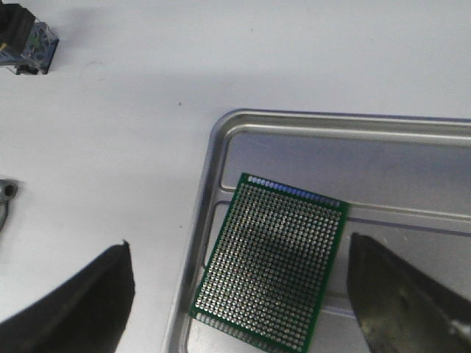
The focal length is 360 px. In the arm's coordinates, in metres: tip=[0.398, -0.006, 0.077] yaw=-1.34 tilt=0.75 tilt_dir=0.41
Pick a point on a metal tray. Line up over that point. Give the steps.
Metal tray: at (401, 168)
Where the gripper would land: (267, 283)
Offset right in the picture ≈ 0.072 m
Offset up in the picture ≈ 0.054 m
Picture right, in the arm's axes = (cos(yaw), sin(yaw)) = (cos(-1.34), sin(-1.34)) = (0.229, -0.973)
Picture up, in the arm's axes = (-sin(yaw), cos(yaw)) = (0.973, 0.229)
Move = offset right · picture right + offset up · picture up = 0.072 · (0.229, -0.973) + 0.054 · (0.973, 0.229) = (0.069, -0.058) m
Target = tip + move = (0.398, -0.006) + (0.069, -0.058) = (0.467, -0.064) m
Length of the move = √(0.069² + (-0.058)²) = 0.090 m
Lined up before the move (within 0.02 m)? 0.090 ≥ 0.02, so no
